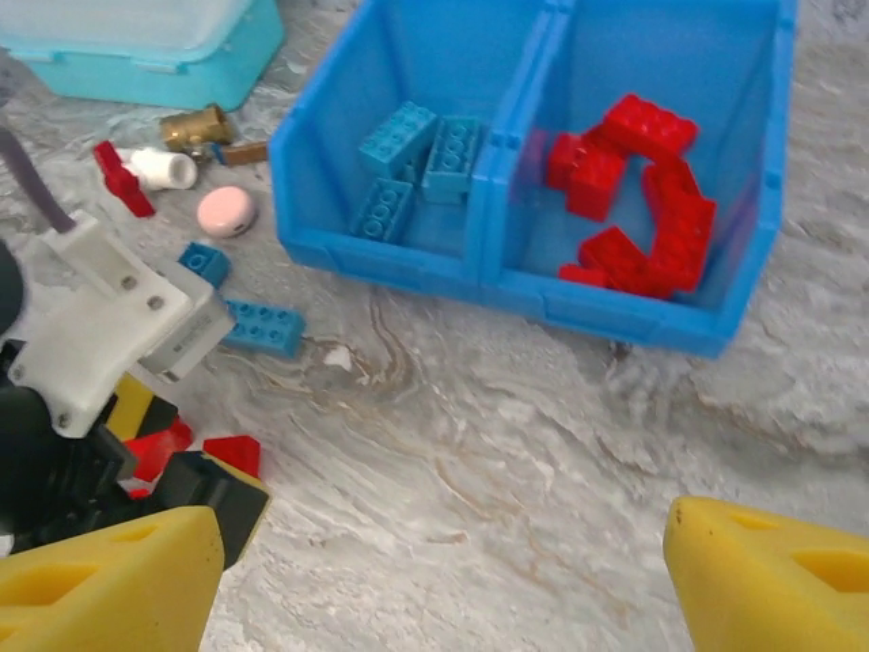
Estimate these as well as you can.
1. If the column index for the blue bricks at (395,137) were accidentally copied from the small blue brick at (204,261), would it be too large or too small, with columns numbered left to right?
too small
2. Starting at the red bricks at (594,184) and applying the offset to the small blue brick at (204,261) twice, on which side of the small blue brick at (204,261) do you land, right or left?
left
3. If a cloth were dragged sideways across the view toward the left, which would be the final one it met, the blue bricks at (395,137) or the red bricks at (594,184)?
the blue bricks
